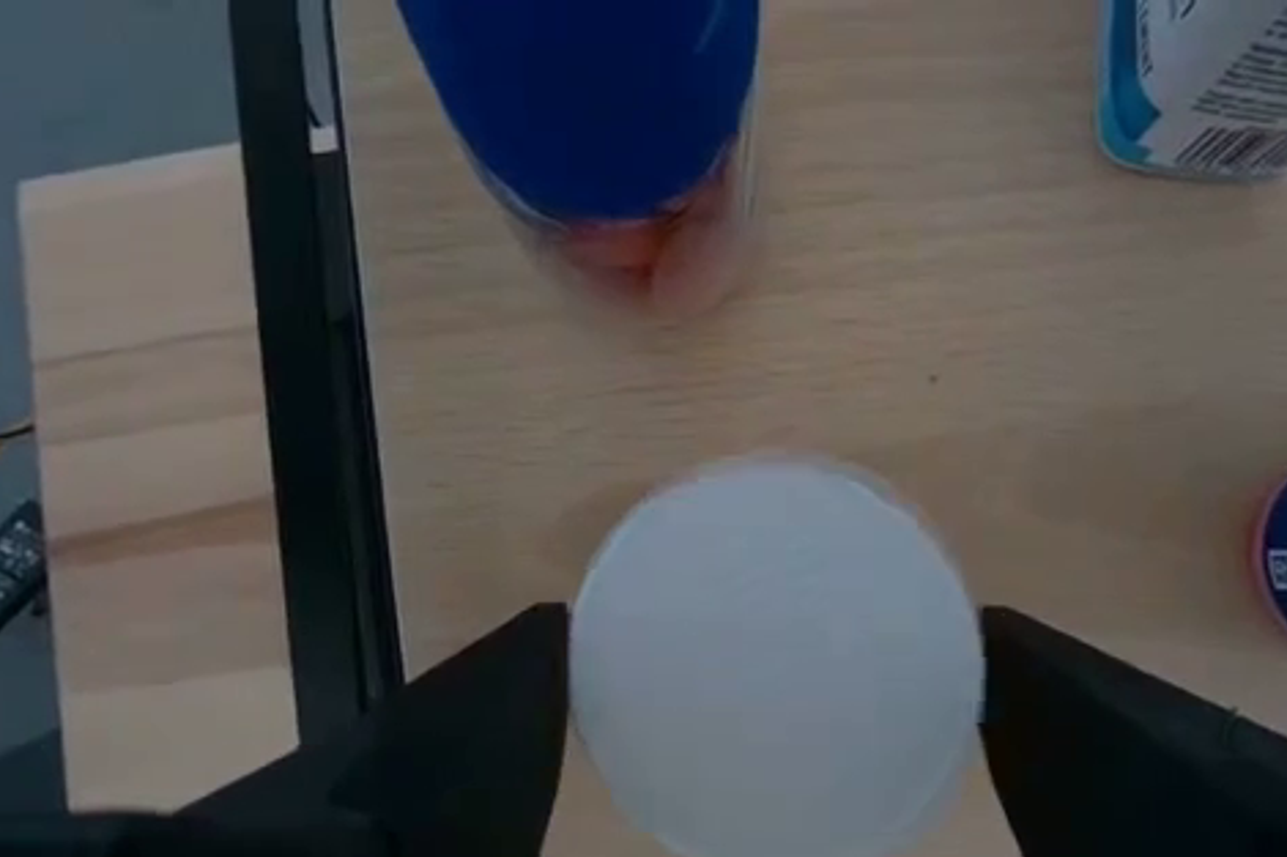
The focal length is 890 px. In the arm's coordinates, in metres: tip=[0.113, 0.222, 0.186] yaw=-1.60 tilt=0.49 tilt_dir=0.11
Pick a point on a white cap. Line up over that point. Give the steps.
White cap: at (773, 625)
Spot straight below the gripper: (786, 655)
Gap right in the image ≈ -0.001 m
Gap up in the image ≈ 0.004 m
Image right, in the arm's axes = (cos(yaw), sin(yaw)) = (cos(-1.60), sin(-1.60)) = (-0.029, -1.000)
Image up, in the arm's axes = (-sin(yaw), cos(yaw)) = (1.000, -0.029)
Move = gap right * image right + gap up * image up = -0.001 * (-0.029, -1.000) + 0.004 * (1.000, -0.029) = (0.004, 0.001) m
Goal = tip + move = (0.113, 0.222) + (0.004, 0.001) = (0.117, 0.223) m
Distance to move = sqrt(0.004^2 + 0.001^2) = 0.004 m
Lined up to begin with (within 0.02 m)? 0.004 < 0.02, so yes
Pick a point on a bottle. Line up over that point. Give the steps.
Bottle: at (592, 86)
Spot straight below the gripper: (786, 655)
Gap right in the image ≈ -0.018 m
Gap up in the image ≈ 0.056 m
Image right, in the arm's axes = (cos(yaw), sin(yaw)) = (cos(-1.60), sin(-1.60)) = (-0.029, -1.000)
Image up, in the arm's axes = (-sin(yaw), cos(yaw)) = (1.000, -0.029)
Move = gap right * image right + gap up * image up = -0.018 * (-0.029, -1.000) + 0.056 * (1.000, -0.029) = (0.057, 0.016) m
Goal = tip + move = (0.113, 0.222) + (0.057, 0.016) = (0.170, 0.238) m
Distance to move = sqrt(0.057^2 + 0.016^2) = 0.059 m
Lined up to begin with (within 0.02 m)? 0.059 >= 0.02, so no
